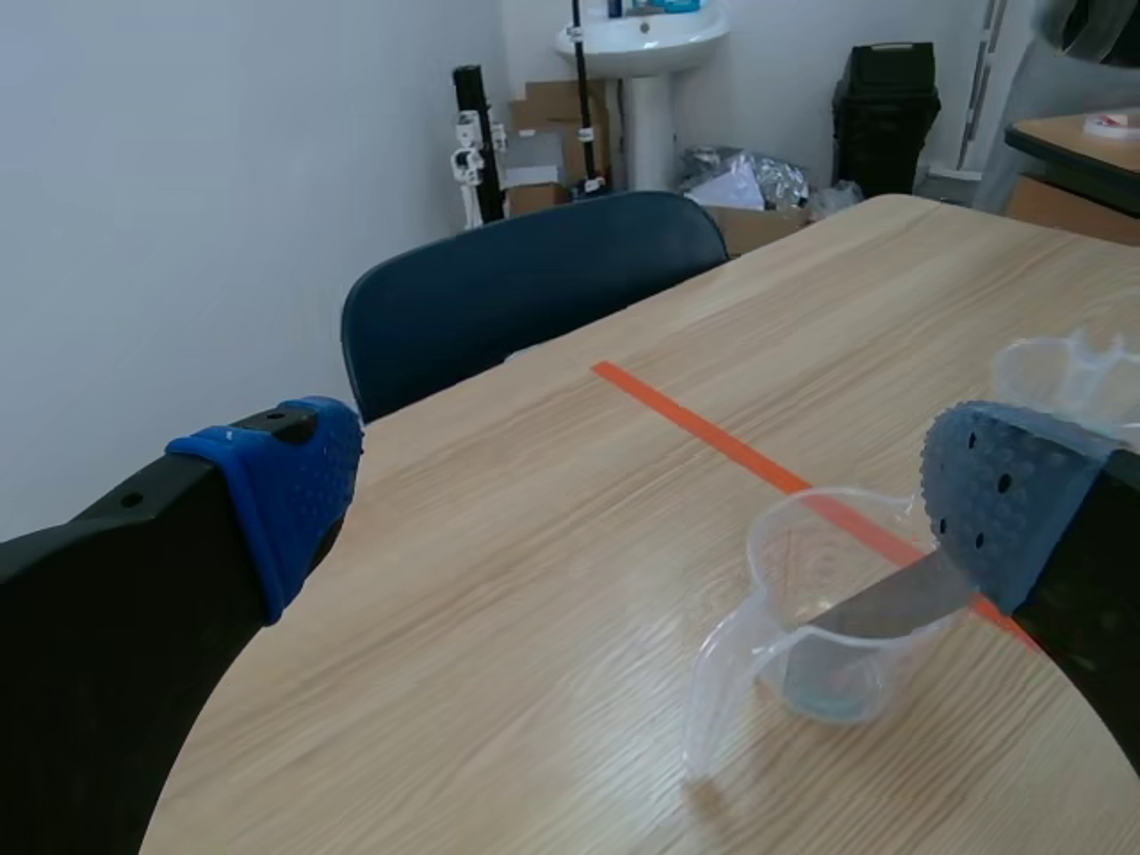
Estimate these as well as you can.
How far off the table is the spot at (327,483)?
26.7 centimeters

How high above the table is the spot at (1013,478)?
27.0 centimeters

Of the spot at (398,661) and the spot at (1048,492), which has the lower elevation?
The spot at (398,661)

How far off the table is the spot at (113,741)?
27.2 centimeters

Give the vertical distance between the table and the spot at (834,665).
6.7 centimeters

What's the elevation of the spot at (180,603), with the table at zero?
27.5 centimeters

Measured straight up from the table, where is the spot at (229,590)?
26.9 centimeters

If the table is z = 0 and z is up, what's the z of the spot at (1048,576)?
26.3 centimeters

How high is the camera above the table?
33.4 centimeters

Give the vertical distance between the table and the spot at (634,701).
0.0 centimeters

